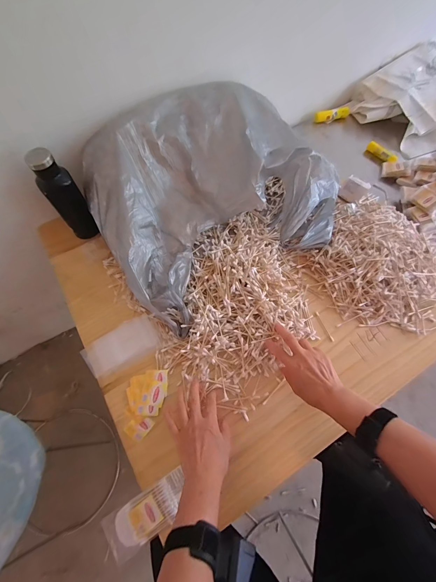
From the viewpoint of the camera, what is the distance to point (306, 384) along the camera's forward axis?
0.44 meters

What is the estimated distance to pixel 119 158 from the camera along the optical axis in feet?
1.81

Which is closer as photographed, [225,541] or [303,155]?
[225,541]

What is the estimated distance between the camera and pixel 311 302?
1.960ft

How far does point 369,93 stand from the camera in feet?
2.93

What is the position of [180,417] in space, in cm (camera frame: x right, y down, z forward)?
(-6.1, 20.9, 45.8)

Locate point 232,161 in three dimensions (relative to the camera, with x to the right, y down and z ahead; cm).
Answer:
(3.1, -27.8, 59.8)

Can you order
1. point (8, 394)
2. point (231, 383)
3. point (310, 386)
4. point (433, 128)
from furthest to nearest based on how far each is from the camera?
point (8, 394) → point (433, 128) → point (231, 383) → point (310, 386)

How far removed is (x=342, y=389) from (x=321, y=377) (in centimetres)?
3.4

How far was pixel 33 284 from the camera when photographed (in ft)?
3.36

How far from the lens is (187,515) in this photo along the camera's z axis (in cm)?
33.5

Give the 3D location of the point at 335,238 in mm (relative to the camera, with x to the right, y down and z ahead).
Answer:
(264, -118, 626)

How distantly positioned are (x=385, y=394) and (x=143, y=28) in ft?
5.73

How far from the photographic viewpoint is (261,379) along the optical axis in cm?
52.5

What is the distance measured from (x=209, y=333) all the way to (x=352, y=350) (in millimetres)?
284

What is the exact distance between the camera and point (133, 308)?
59.4cm

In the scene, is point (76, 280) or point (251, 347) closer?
point (251, 347)

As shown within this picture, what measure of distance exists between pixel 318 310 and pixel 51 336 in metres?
1.04

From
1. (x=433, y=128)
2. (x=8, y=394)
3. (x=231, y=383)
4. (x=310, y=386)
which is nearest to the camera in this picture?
(x=310, y=386)

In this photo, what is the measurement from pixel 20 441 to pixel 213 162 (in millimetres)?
707

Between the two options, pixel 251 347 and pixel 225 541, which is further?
pixel 251 347

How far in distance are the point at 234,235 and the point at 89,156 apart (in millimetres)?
350

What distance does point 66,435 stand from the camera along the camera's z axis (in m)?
0.98
